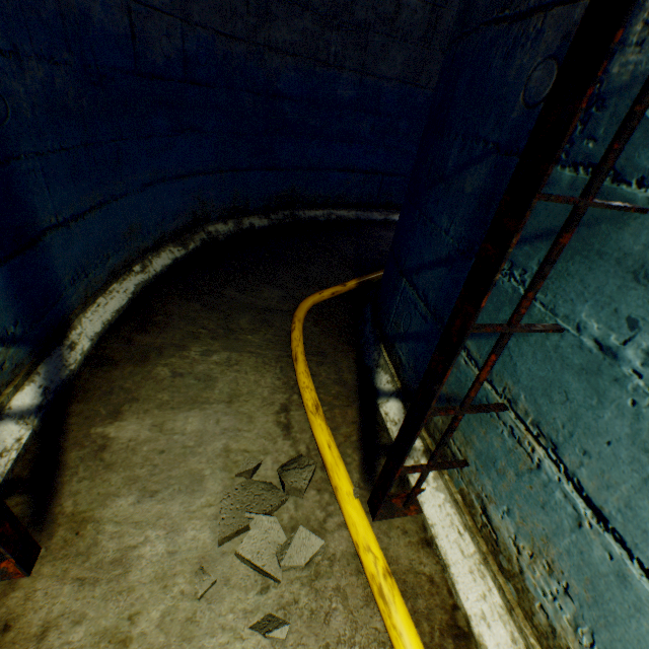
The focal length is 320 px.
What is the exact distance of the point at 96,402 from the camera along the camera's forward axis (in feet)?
4.94

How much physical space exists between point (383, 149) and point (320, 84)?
110 cm

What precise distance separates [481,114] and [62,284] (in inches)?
79.0

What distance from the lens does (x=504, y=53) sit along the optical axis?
1030 mm

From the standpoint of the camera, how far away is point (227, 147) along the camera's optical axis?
298 centimetres

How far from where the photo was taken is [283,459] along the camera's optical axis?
1.41 m

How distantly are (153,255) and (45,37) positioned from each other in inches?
51.7

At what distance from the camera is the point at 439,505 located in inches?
49.3

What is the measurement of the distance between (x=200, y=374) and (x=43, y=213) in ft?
3.34

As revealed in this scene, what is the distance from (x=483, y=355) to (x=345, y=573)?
88 cm

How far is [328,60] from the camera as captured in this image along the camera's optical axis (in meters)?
3.27

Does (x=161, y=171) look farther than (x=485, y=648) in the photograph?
Yes

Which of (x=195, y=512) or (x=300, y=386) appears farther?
(x=300, y=386)

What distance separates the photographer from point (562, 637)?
0.83 m

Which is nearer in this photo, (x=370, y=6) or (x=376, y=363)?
(x=376, y=363)

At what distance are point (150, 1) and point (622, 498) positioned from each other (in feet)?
10.2

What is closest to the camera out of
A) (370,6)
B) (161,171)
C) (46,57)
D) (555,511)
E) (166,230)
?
(555,511)

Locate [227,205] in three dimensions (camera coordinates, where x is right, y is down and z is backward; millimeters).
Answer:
(-975, -1200, -3268)

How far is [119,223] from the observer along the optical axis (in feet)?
6.83

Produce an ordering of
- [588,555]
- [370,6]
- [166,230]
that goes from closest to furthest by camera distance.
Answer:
[588,555] < [166,230] < [370,6]

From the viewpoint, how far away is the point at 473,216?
115 centimetres

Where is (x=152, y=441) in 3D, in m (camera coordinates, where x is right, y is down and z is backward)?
(-0.74, 0.50, -1.39)

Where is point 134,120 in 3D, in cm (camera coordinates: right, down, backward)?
(-119, -128, -204)
